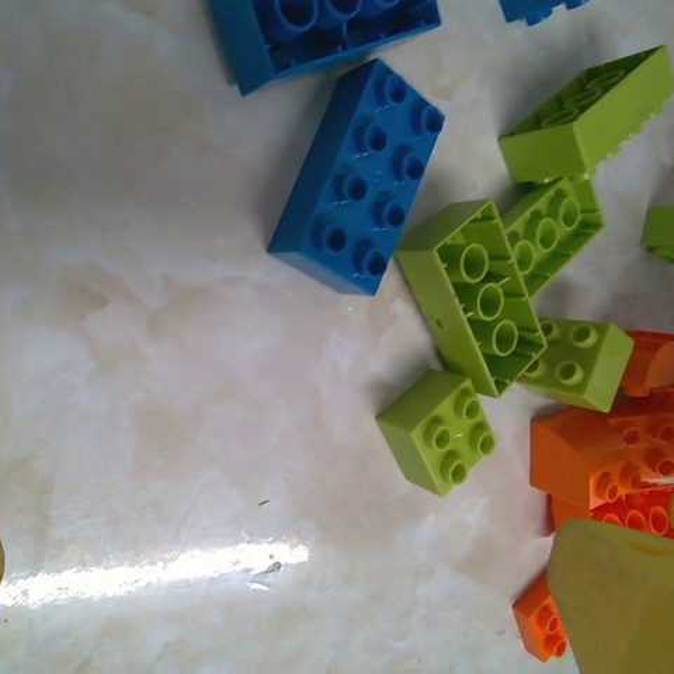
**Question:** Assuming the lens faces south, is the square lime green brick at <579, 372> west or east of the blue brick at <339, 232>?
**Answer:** west

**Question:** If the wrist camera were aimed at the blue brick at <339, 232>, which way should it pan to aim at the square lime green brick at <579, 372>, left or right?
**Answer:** right

